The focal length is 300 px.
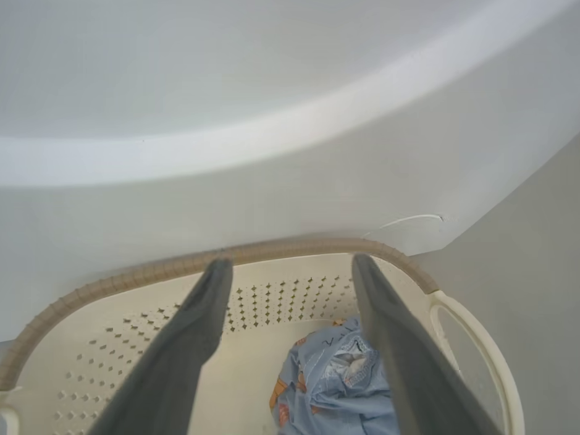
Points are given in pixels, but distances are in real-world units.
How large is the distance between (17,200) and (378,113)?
179 millimetres

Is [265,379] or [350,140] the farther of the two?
[265,379]

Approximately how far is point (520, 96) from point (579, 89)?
0.048 metres

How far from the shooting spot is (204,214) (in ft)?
0.619

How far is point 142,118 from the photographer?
137 mm

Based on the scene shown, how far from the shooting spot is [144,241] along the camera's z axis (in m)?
0.196

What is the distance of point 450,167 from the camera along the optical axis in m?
0.213

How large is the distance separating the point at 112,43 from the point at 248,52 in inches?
2.00

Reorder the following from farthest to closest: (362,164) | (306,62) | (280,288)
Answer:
(280,288), (362,164), (306,62)

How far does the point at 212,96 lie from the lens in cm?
13.8

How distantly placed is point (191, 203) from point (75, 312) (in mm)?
113

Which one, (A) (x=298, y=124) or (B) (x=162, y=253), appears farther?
(B) (x=162, y=253)

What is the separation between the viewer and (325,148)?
166 millimetres

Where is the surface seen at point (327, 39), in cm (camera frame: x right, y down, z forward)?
(1.6, -7.7, 12.8)

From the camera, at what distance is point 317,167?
177 millimetres

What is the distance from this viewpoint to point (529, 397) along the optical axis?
1.084 ft

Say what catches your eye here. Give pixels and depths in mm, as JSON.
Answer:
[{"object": "basket", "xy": [152, 273], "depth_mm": 221}, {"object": "washing machine", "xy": [214, 87], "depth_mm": 134}]

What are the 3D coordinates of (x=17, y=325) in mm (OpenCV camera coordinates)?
(-227, 90, 252)
